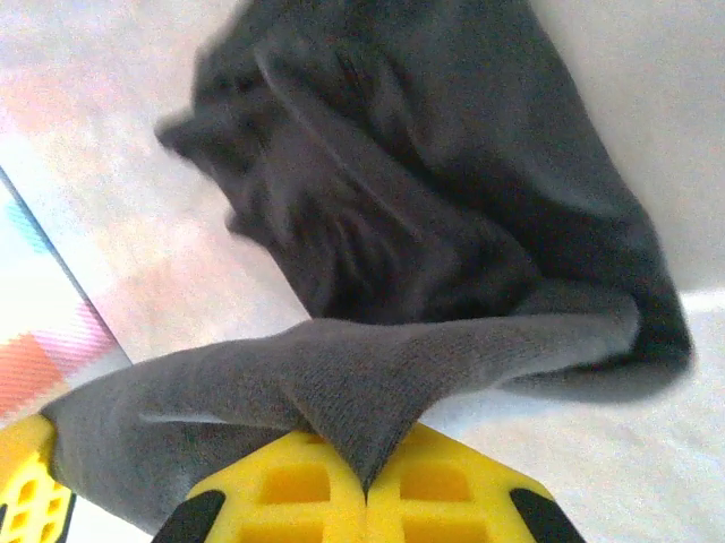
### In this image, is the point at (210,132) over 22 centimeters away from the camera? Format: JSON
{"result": true}

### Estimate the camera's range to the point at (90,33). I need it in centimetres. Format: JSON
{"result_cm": 33.9}

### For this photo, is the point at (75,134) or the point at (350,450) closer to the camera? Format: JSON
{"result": "point at (350,450)"}

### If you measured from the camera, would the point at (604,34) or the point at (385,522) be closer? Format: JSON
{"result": "point at (385,522)"}

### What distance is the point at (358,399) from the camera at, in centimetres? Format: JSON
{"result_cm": 8.0}

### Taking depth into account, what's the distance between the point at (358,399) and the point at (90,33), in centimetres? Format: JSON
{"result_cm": 39.1}

